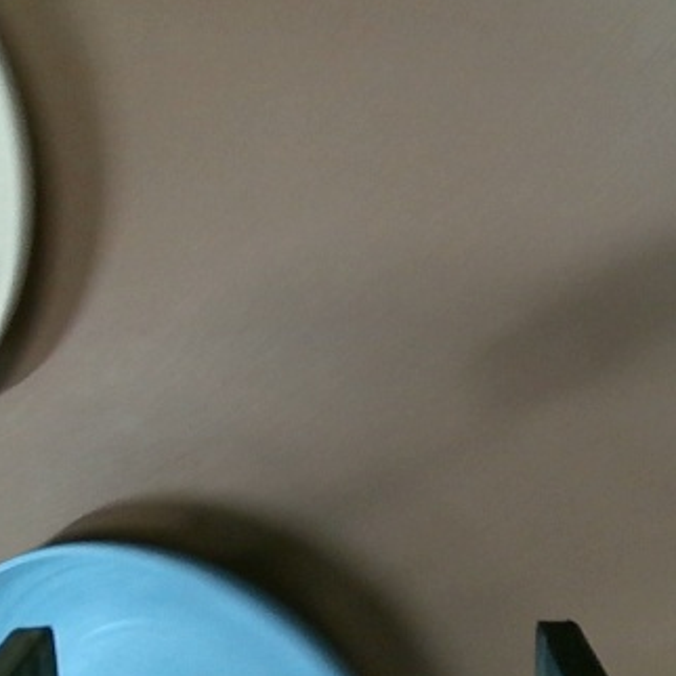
Approach-axis distance from fingertips to the blue plate located at <76, 672>, please. (Unit: centimetres) No need to be exact.
13 centimeters
I'd like to know the vertical offset, gripper frame, from my fingers' line to the blue plate located at <76, 672>. (Unit: centimetres) No need to be exact.
8 centimeters down
Please say if the blue plate located at <76, 672> is on the left or right of the tool.
left
